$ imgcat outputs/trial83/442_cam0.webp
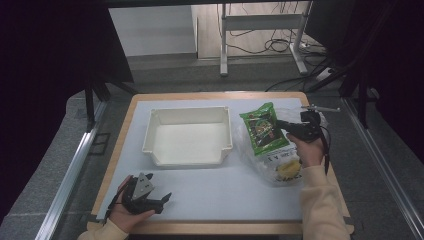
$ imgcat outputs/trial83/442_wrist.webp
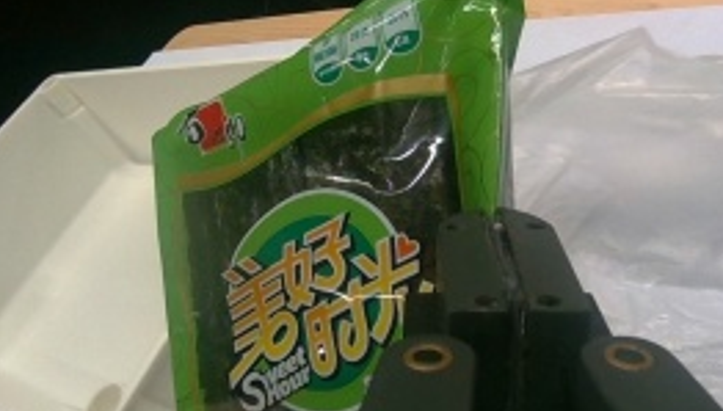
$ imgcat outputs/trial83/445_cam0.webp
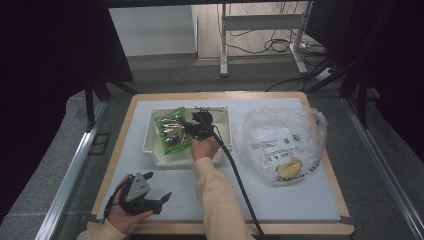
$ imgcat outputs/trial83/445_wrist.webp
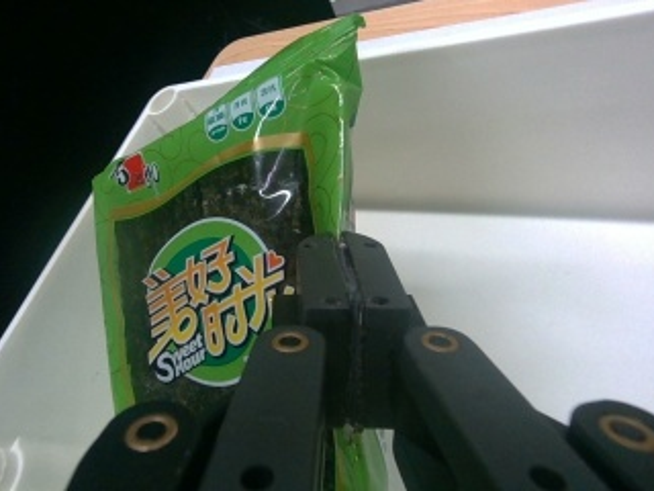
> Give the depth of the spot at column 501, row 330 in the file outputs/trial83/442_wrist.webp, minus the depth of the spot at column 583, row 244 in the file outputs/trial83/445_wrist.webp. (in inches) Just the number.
-4.0
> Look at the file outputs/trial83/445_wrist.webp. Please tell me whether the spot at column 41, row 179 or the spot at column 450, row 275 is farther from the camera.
spot at column 41, row 179
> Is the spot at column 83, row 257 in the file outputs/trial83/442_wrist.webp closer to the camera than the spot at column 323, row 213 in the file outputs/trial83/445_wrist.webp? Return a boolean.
false
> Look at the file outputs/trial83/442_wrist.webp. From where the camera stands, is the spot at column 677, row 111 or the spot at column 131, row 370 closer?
spot at column 677, row 111
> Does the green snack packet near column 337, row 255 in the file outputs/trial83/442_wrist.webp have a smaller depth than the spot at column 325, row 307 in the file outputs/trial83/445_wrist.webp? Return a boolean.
false
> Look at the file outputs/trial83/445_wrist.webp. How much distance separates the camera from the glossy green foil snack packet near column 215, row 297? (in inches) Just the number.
4.7
